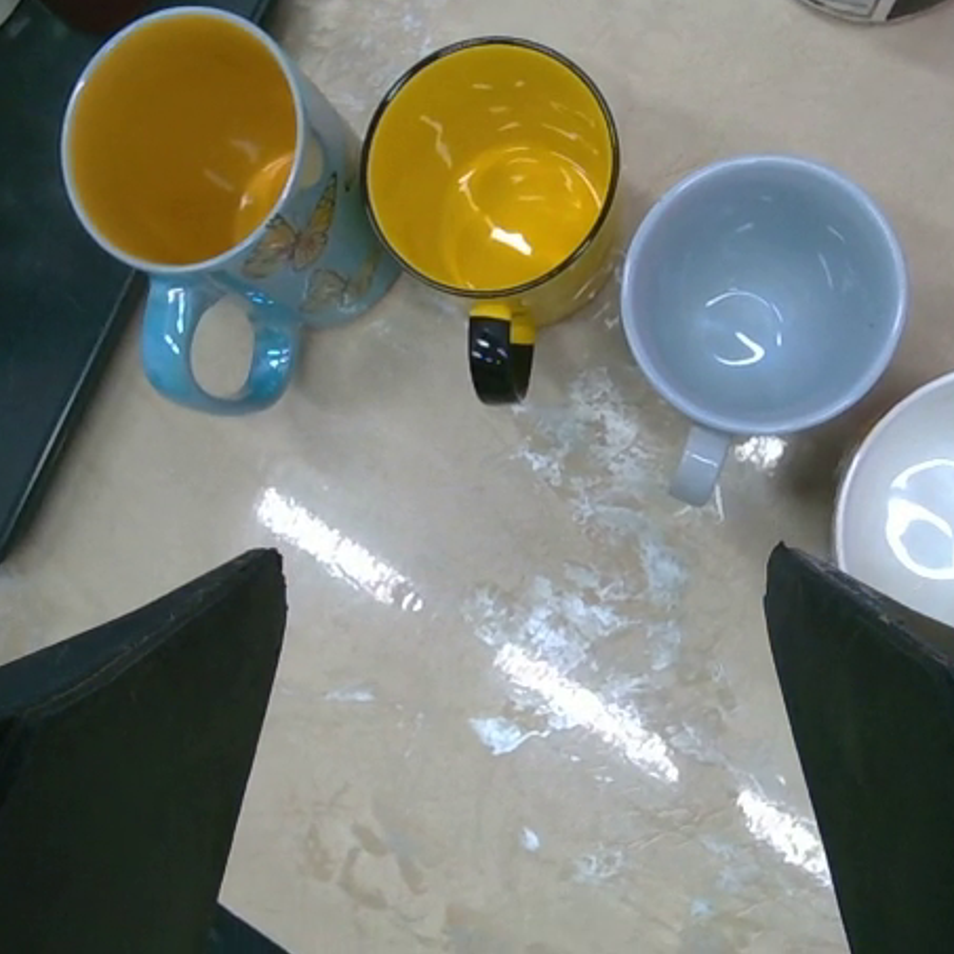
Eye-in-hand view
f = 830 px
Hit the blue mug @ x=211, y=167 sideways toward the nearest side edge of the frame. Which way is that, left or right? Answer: left
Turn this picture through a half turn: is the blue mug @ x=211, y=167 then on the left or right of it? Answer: right
